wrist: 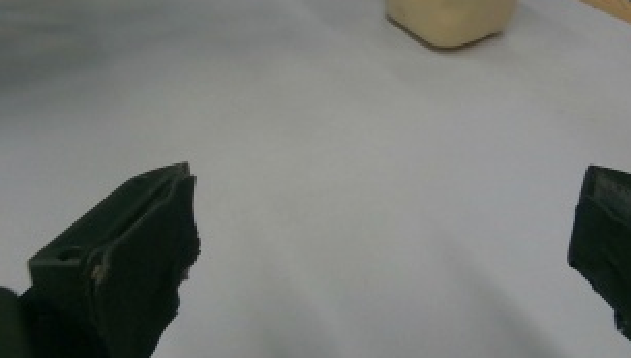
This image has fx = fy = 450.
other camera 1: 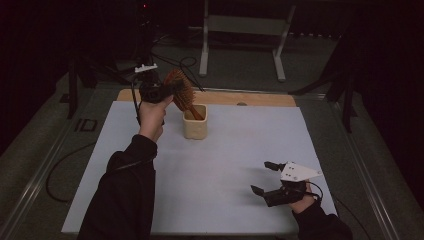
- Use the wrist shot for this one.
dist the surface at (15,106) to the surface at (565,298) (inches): 13.1
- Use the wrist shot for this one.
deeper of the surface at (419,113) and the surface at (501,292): surface at (419,113)
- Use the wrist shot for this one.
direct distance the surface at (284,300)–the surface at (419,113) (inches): 6.0
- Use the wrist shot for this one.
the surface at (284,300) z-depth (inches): 7.8
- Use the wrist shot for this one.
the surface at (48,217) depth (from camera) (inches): 9.0
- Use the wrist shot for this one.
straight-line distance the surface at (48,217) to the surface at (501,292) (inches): 8.7
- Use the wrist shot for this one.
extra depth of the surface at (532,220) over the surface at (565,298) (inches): 1.2
